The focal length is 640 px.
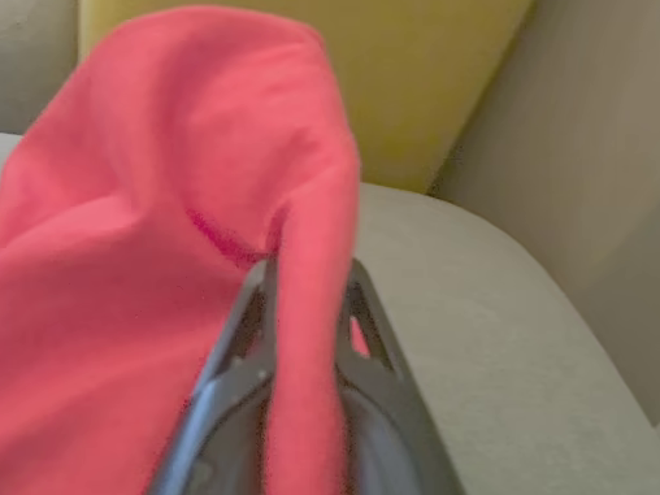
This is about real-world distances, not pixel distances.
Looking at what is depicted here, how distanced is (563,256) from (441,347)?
0.182 metres

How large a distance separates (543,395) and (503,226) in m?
0.213

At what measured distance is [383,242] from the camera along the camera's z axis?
1.221ft

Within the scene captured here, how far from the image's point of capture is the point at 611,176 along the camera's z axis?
0.416 metres

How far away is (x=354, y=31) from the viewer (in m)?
0.426

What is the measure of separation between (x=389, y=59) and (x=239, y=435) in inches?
16.23

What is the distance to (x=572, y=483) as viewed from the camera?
10.83 inches

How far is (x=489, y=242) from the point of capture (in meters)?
0.415

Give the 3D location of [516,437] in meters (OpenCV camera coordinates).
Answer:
(0.081, 0.082, 0.285)

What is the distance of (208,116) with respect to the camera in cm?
10.6

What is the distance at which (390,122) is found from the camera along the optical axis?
0.492 m

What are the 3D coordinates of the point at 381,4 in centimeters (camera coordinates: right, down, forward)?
(3.4, -16.0, 41.7)

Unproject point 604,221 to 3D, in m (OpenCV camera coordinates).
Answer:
(0.178, -0.017, 0.423)

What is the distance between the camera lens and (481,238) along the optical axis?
1.357ft

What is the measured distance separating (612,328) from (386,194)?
176mm

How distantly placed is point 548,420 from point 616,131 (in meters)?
0.206

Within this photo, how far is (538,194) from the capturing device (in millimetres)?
474
